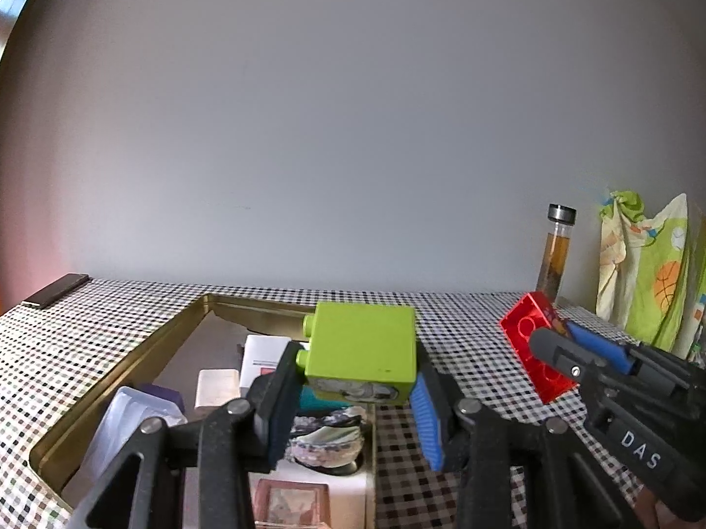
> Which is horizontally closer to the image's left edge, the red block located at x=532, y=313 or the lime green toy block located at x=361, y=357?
the lime green toy block
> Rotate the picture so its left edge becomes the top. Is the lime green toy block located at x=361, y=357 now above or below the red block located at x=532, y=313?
above
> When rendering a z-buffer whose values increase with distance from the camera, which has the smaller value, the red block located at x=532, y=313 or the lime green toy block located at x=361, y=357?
the lime green toy block
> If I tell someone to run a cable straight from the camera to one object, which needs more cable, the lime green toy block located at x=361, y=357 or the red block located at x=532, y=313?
the red block
